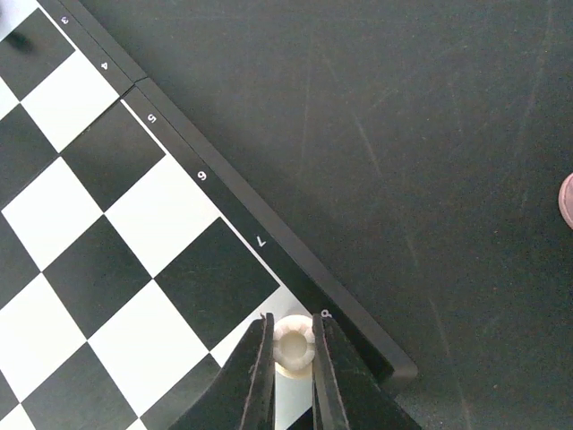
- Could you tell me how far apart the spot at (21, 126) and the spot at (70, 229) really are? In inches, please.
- The distance from the spot at (21, 126) to the spot at (70, 229) is 2.0 in.
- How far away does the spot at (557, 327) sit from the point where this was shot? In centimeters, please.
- The spot at (557, 327) sits 11.2 cm from the camera.
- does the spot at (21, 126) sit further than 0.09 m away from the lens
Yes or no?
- Yes
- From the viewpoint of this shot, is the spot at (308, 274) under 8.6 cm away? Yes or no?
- No
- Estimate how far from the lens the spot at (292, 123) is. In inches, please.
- The distance from the camera to the spot at (292, 123) is 5.5 in.
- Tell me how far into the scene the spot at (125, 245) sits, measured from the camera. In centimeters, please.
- The range from the camera to the spot at (125, 245) is 12.4 cm.
